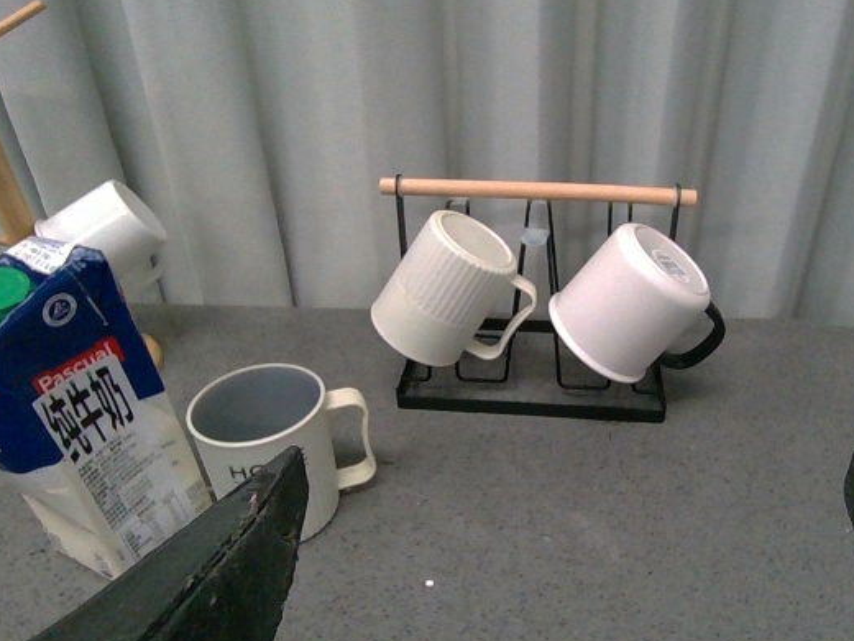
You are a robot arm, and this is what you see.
- The milk located at [87, 416]: still ahead of the fingertips after they advance 30 cm in the direction they face?
- No
- From the jaws, how far left or right is the milk located at [87, 416]?
- 21.8 cm left
